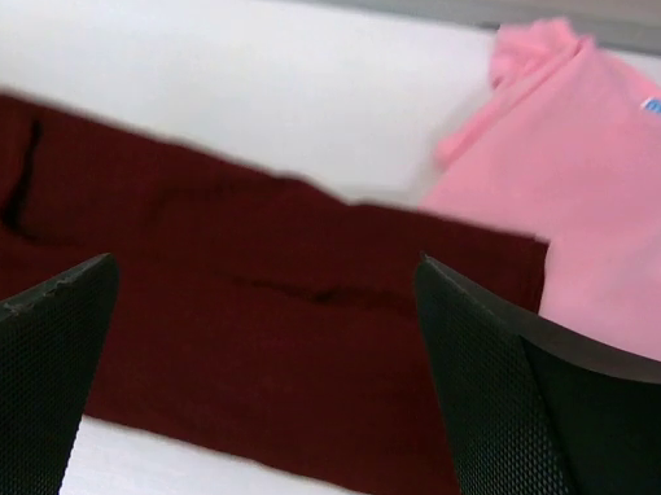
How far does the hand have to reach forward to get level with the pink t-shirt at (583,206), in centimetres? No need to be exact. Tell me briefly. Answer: It's 14 cm.
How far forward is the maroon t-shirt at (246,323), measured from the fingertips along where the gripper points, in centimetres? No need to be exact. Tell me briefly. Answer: Close to 8 cm.
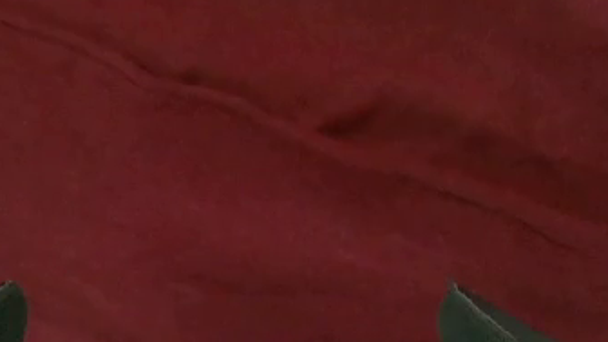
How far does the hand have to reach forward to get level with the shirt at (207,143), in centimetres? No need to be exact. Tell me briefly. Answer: It's 8 cm.
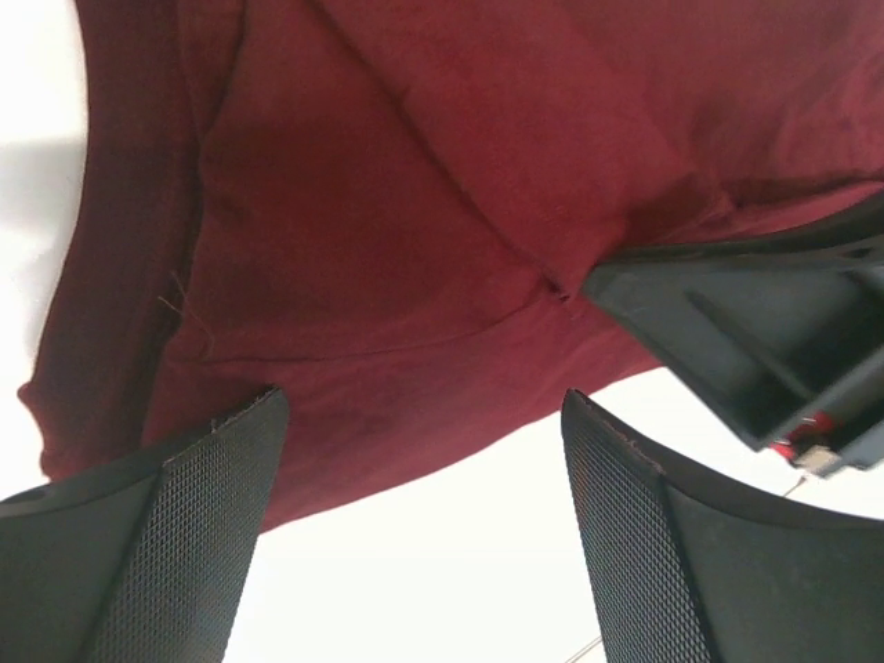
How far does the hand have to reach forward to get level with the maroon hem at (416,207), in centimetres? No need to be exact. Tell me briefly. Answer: It's 4 cm.
